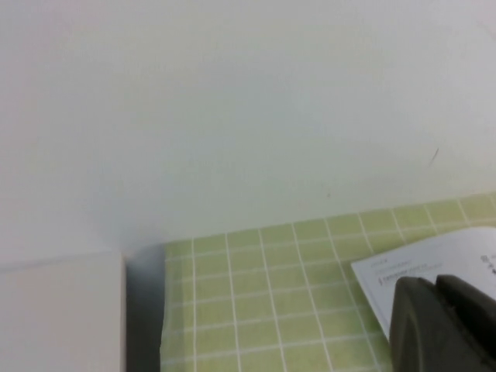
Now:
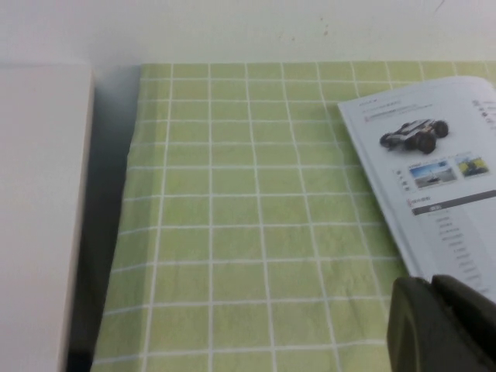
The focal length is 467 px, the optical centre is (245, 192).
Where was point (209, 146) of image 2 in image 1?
[234, 326]
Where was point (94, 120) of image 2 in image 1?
[126, 293]
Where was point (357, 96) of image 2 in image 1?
[369, 250]
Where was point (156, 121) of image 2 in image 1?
[183, 304]
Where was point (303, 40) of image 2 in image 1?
[310, 202]
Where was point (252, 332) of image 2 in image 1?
out of view
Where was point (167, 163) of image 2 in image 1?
[196, 352]
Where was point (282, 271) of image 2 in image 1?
out of view
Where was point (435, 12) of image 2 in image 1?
[429, 162]
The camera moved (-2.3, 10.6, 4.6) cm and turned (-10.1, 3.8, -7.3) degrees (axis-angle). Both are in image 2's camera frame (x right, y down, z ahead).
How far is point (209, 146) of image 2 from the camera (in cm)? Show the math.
In image 1: (234, 326)
Lens distortion: small
Without the rotation = (234, 326) rotated by (10.1, -3.8, 7.3) degrees = (192, 237)
Shift in y = 237 − 146 = 91 px
Pixels from centre = 237 − 192 = 45 px
Depth = (focal length × move down − pixels from centre × move ahead) ÷ shift = (467 × 10.6 − 45 × 4.6) ÷ 91 = (4950.2 − 207) ÷ 91 = 4743.2 ÷ 91 = 52.1 cm
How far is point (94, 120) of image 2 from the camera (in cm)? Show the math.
In image 1: (126, 293)
Lens distortion: small
Without the rotation = (126, 293) rotated by (10.1, -3.8, 7.3) degrees = (88, 193)
Shift in y = 193 − 120 = 73 px
Pixels from centre = 193 − 192 = 1 px
Depth = (focal length × move down − pixels from centre × move ahead) ÷ shift = (467 × 10.6 − 1 × 4.6) ÷ 73 = (4950.2 − 4.6) ÷ 73 = 4945.6 ÷ 73 = 67.7 cm
